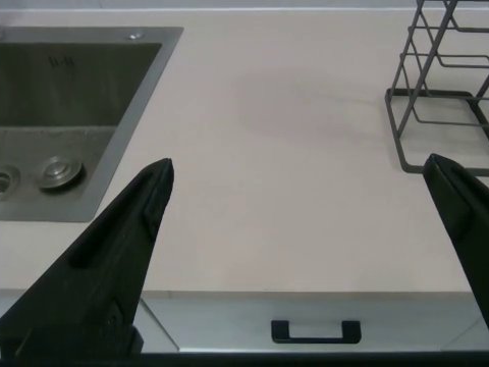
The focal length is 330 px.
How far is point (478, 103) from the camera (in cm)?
42.3
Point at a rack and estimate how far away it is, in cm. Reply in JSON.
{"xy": [459, 61], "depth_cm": 50.5}
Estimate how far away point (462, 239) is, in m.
0.106
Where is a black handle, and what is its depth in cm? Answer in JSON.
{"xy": [351, 330], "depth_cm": 35.3}
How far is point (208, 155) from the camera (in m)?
0.363
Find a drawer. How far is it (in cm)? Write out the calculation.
Location: (218, 322)
Edges: (160, 323), (478, 323)
Span in pixels = 478 − 160 = 318 px
Real span ≈ 32.6 cm
Distance = focal length × real span / span in pixels = 330 × 32.6 / 318 = 33.8 cm
